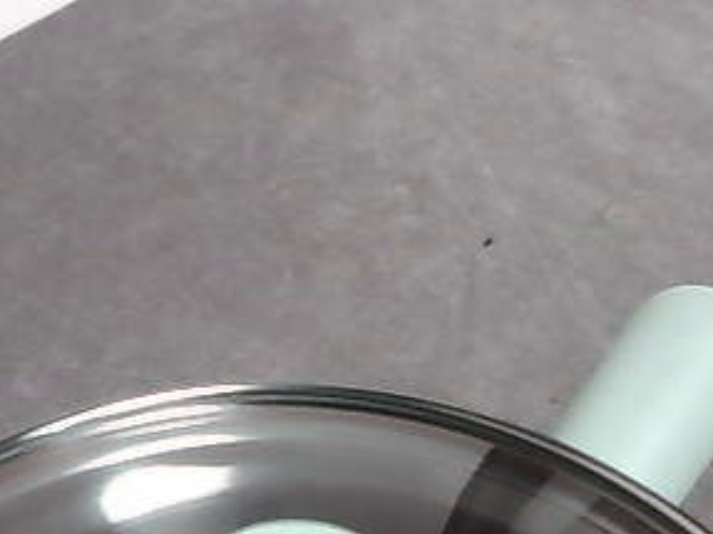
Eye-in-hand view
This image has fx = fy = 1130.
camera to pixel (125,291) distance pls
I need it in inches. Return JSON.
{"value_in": 17.2}
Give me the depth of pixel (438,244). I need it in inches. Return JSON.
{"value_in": 18.2}
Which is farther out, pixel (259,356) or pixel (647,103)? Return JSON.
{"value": "pixel (647,103)"}
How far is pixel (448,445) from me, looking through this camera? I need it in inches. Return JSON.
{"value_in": 7.5}
